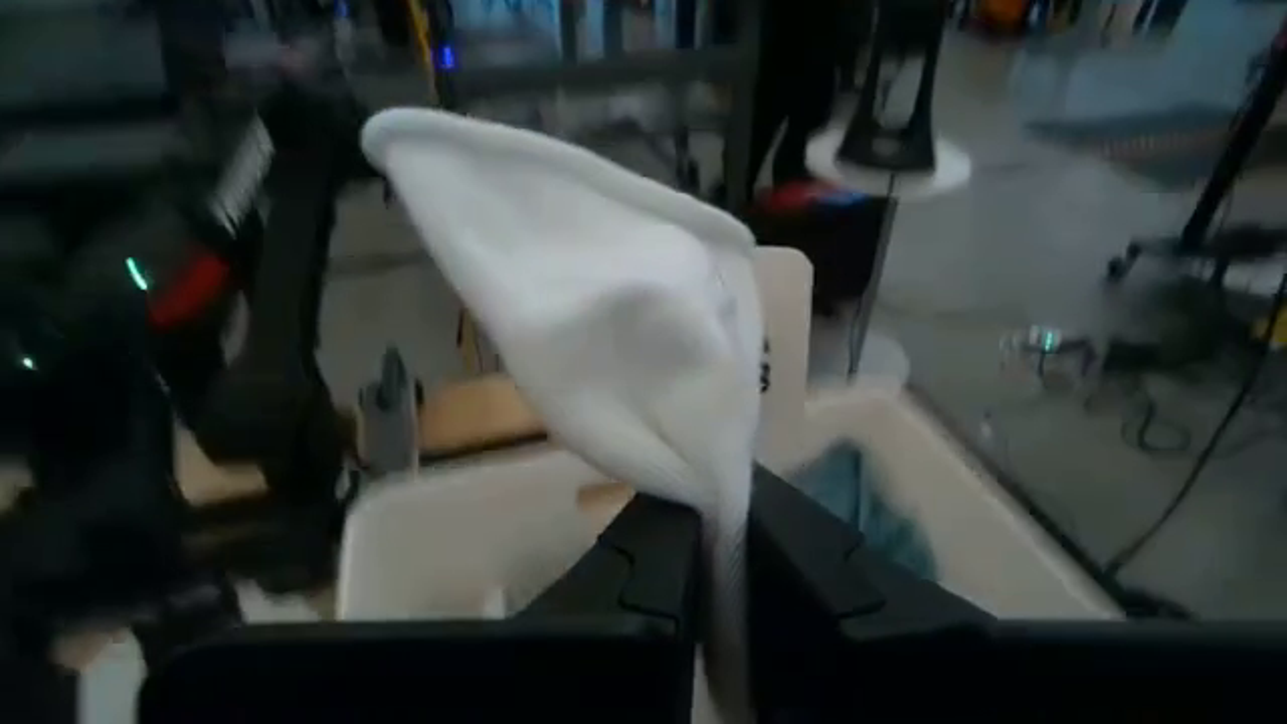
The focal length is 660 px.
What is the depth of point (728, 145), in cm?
249.3
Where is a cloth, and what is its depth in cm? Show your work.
Location: (837, 479)
Edge pixels: (818, 459), (932, 555)
Size in the image = sqrt((932 - 818)^2 + (555 - 459)^2) = 149 px
True size ≈ 8.0 cm
Distance from the camera = focal length * true size / size in the image = 660 * 8.0 / 149 = 35.4 cm
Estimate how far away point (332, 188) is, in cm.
53.5
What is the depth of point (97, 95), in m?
0.717
